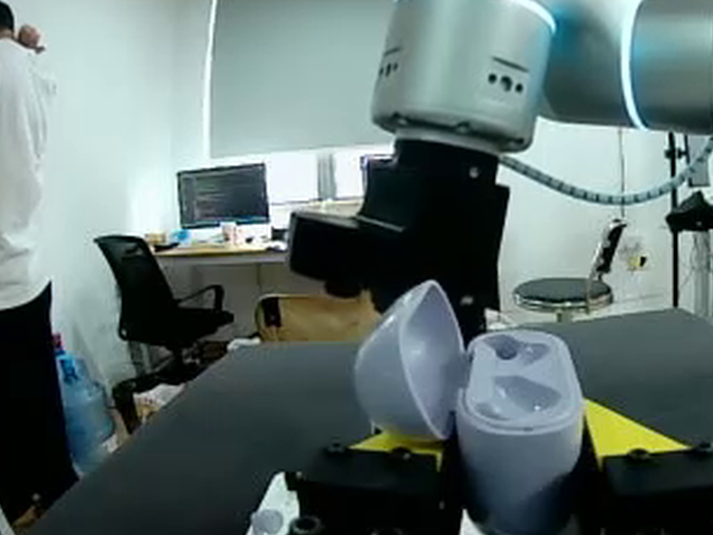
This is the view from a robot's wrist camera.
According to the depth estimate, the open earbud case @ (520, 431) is nine centimetres from the camera.
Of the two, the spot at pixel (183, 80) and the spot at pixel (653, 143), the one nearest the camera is the spot at pixel (653, 143).
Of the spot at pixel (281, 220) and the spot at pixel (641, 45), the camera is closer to the spot at pixel (641, 45).
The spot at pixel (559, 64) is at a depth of twenty-seven centimetres.
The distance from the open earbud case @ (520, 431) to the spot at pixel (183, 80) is three hundred forty-five centimetres.
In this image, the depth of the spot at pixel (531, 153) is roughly two hundred sixty-eight centimetres.
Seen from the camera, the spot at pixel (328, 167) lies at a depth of two hundred ninety-four centimetres.
